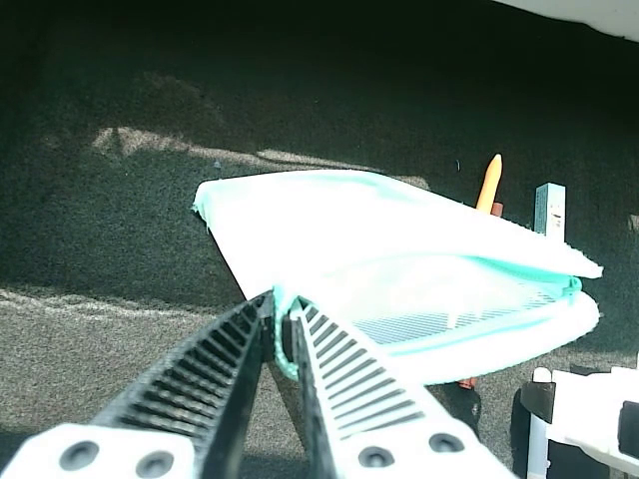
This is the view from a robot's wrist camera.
measured depth of the point at (x=203, y=44):
28.0 cm
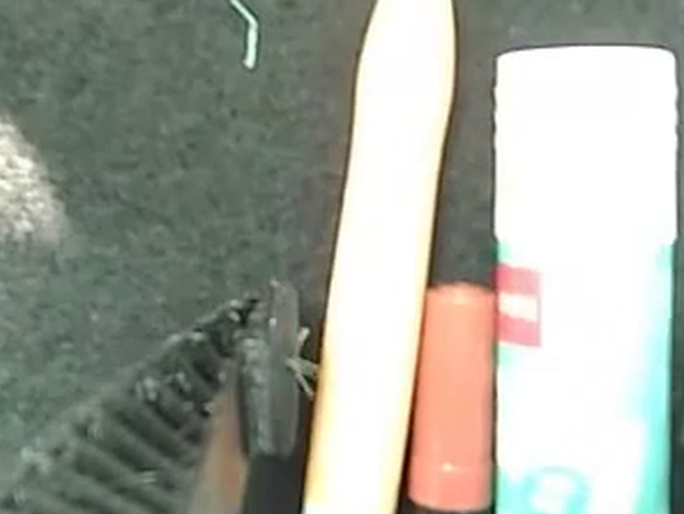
measured depth of the cream pencil seen at (x=378, y=220):
12.5 cm
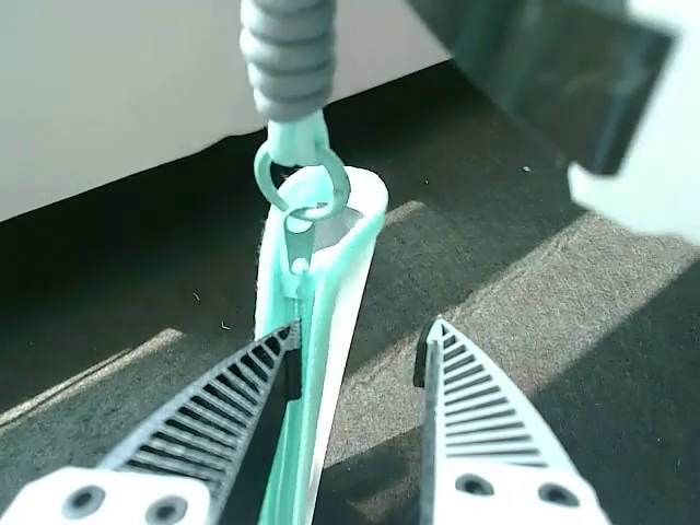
measured depth of the point at (x=264, y=343):
12.3 cm
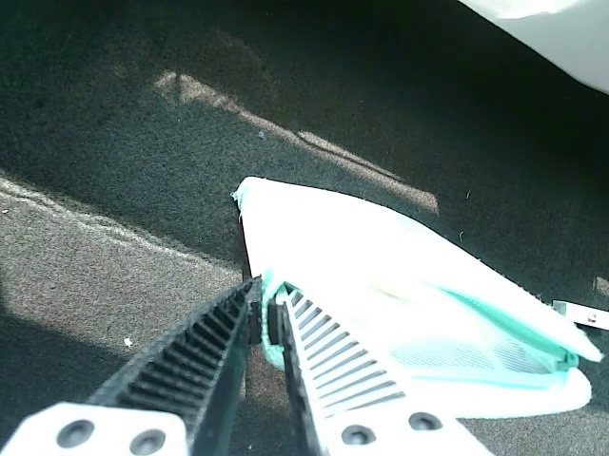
measured depth of the point at (x=74, y=227):
28.4 cm
